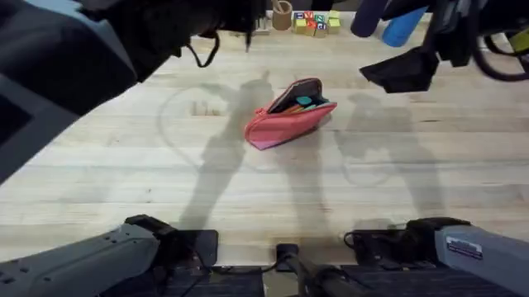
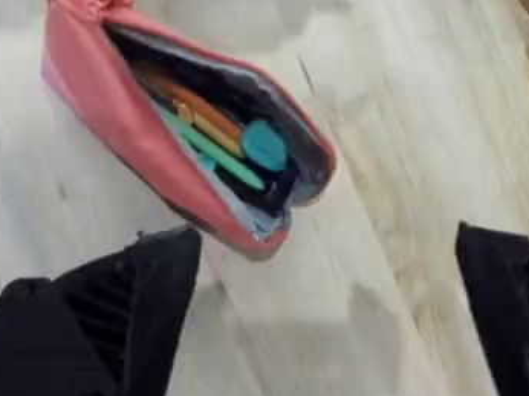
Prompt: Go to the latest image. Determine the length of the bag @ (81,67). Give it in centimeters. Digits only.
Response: 22.0

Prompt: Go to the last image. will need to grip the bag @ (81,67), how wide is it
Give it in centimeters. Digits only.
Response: 10.0

